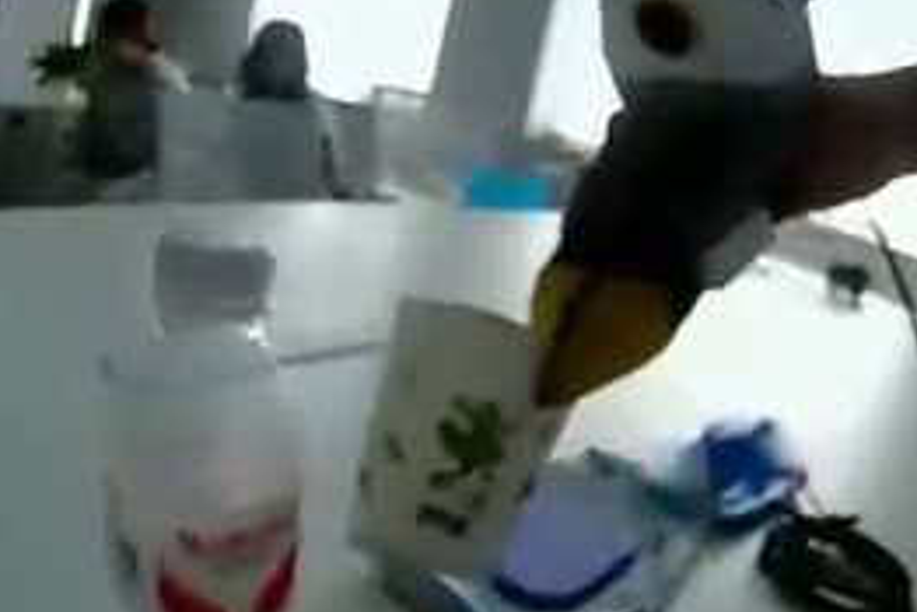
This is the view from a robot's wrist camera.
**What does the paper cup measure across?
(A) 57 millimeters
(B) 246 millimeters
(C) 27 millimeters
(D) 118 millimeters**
(A) 57 millimeters

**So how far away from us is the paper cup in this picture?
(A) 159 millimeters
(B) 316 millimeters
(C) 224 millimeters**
(C) 224 millimeters

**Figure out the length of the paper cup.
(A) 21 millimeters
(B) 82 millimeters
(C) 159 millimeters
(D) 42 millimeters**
(B) 82 millimeters

